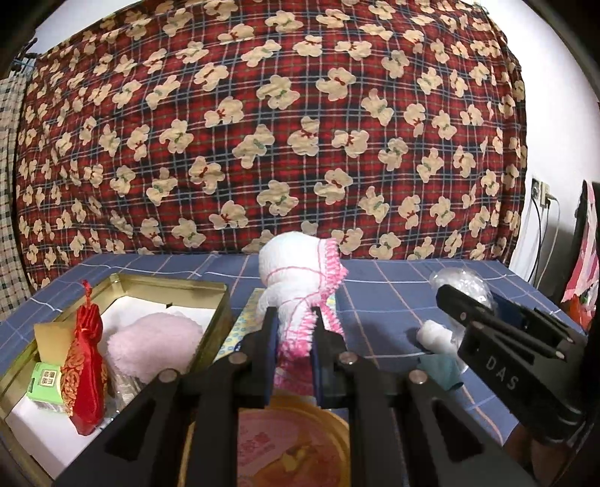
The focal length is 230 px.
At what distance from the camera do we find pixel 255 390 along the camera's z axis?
64 millimetres

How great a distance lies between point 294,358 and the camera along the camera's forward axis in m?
0.091

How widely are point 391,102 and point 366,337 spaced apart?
0.439m

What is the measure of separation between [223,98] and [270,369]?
0.437 m

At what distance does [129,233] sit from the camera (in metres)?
0.445

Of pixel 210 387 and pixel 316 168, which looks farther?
pixel 316 168

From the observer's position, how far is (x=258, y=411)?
11.0cm

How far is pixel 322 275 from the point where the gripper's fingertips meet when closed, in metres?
0.030

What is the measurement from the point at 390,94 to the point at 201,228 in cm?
48.1

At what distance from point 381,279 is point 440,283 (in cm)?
25.7

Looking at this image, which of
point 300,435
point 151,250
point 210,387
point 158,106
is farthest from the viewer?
point 151,250

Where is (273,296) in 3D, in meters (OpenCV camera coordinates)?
(-0.010, 0.021, 0.116)

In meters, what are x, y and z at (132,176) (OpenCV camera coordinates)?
(-0.343, -0.170, 0.378)

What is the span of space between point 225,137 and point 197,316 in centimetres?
30.9

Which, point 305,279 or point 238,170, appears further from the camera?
point 238,170

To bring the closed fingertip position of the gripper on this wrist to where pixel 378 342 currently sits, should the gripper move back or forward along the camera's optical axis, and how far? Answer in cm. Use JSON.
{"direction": "forward", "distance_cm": 11.1}

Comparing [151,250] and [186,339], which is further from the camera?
[151,250]

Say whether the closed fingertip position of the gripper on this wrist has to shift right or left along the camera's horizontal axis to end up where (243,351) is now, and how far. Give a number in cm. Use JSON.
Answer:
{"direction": "left", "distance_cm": 1.9}

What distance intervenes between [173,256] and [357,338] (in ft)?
1.320

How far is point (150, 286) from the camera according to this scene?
10.51 inches

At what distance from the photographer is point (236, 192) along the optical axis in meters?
0.413

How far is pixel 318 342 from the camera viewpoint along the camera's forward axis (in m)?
0.089

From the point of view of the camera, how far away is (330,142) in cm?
38.5

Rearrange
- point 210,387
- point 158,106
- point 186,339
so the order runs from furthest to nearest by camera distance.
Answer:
point 158,106 → point 186,339 → point 210,387

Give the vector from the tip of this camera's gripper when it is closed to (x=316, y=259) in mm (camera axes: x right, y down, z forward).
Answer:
(14, -33, 11)

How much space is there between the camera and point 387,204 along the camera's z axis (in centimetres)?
44.9

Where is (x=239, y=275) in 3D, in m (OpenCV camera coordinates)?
(-0.094, 0.034, 0.388)
